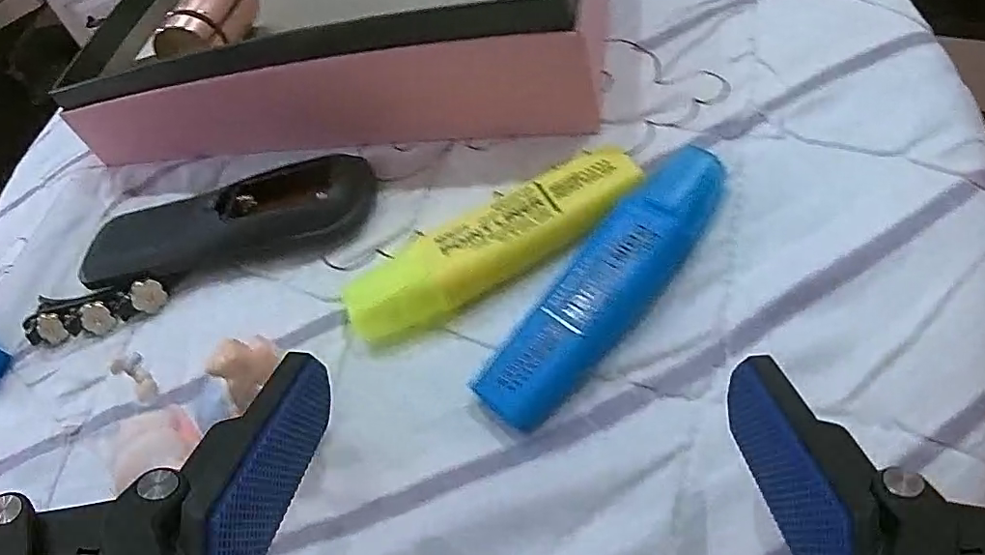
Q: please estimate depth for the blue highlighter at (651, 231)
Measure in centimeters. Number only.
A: 17.0
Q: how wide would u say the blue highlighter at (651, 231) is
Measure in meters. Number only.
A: 0.025
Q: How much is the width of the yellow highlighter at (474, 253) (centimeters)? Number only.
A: 2.5
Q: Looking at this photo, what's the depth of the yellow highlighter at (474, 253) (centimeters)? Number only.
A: 17.9
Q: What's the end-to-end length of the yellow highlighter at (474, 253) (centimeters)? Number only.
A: 10.3
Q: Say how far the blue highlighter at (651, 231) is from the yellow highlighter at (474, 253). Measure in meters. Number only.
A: 0.053
